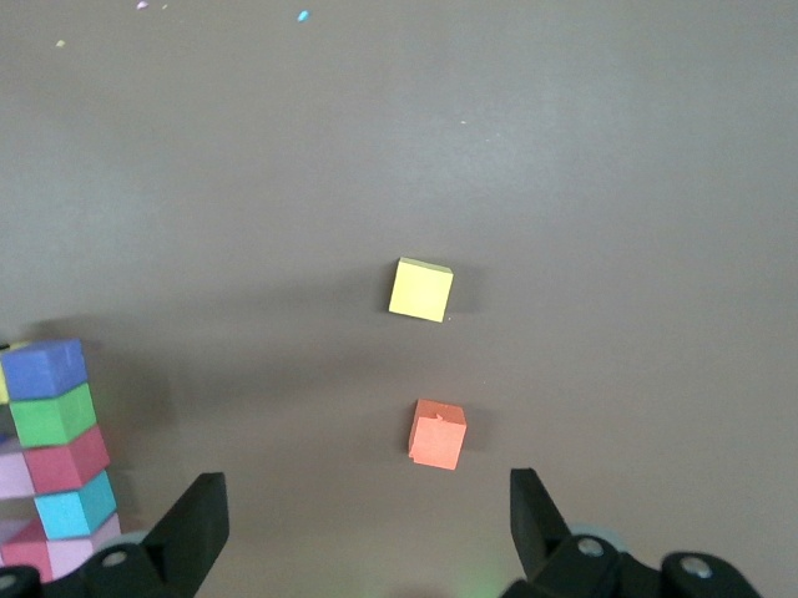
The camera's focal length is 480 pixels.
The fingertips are 45.2 cm off the table.
